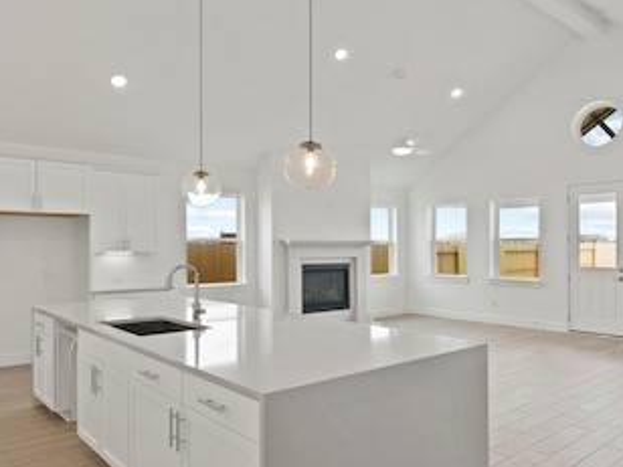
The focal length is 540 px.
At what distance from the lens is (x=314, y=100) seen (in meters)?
6.83

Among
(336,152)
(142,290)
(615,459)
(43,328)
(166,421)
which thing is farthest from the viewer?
(336,152)

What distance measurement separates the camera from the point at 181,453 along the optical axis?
235cm

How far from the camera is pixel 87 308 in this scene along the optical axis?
436cm

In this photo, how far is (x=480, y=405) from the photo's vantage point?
247 cm

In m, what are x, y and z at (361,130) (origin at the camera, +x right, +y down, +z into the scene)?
(0.76, -1.48, 7.87)

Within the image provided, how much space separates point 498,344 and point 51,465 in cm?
517

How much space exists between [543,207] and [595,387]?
12.2 ft

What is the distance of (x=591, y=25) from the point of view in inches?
263

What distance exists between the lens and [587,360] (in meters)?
5.67

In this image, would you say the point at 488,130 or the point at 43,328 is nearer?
the point at 43,328

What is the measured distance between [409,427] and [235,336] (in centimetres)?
113

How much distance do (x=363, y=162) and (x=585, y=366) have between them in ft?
14.7

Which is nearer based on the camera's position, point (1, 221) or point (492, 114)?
point (1, 221)

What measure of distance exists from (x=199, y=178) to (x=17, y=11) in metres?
2.16

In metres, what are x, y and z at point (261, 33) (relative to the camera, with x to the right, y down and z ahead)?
(-0.47, -2.02, 5.65)

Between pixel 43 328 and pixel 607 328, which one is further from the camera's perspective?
pixel 607 328

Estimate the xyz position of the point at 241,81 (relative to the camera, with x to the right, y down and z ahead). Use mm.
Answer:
(-740, -1688, 6253)

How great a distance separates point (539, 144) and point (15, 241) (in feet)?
22.8

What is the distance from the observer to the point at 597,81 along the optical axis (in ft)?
23.1

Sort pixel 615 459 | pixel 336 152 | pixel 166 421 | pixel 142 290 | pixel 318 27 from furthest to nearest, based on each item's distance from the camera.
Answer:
1. pixel 336 152
2. pixel 142 290
3. pixel 318 27
4. pixel 615 459
5. pixel 166 421

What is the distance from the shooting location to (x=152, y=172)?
23.6ft

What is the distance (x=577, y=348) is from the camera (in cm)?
633
